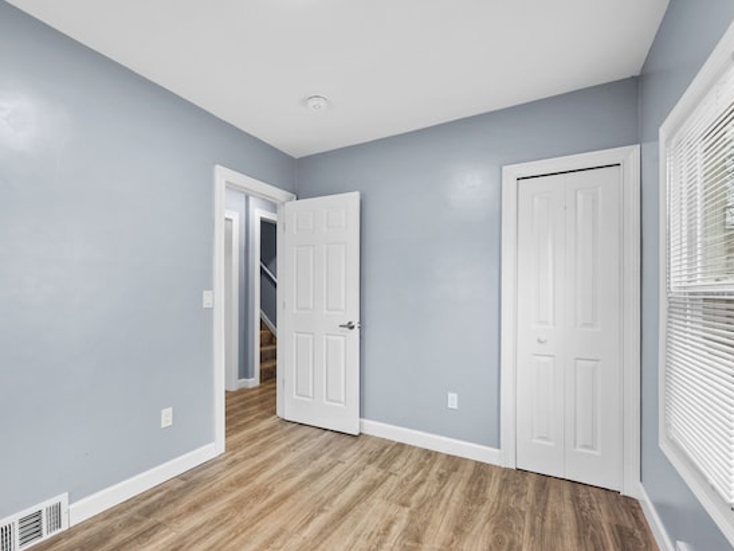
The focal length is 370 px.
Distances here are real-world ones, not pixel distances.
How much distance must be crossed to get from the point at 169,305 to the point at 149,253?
0.36 m

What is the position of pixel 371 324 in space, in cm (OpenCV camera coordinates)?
(2, 42, 322)

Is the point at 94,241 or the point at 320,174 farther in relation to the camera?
the point at 320,174

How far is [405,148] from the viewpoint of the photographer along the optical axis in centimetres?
310

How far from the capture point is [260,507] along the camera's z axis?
6.87 feet

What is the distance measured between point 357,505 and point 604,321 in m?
1.86

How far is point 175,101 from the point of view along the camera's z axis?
7.96 feet

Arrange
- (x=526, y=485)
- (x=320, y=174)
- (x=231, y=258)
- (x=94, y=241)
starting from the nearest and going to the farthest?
(x=94, y=241), (x=526, y=485), (x=320, y=174), (x=231, y=258)

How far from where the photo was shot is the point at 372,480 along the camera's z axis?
2.44 m

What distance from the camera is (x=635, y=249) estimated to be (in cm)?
227

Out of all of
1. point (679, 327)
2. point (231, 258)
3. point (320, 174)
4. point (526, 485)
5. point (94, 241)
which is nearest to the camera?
point (679, 327)

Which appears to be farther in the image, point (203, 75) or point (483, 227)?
point (483, 227)

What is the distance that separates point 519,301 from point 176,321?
7.68 feet

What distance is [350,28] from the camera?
1.87 m

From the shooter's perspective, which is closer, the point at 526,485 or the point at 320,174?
the point at 526,485

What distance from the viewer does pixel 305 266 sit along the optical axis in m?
3.39

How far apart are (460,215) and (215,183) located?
6.10 ft

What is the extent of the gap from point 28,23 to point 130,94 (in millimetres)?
524

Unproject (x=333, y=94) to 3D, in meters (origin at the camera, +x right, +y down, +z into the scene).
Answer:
(-0.24, -1.23, 2.50)

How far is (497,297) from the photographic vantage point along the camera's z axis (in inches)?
107

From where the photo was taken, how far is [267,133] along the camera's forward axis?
10.1ft

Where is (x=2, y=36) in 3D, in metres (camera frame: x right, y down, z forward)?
(-1.67, -1.09, 1.58)

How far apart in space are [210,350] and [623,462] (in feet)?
9.03
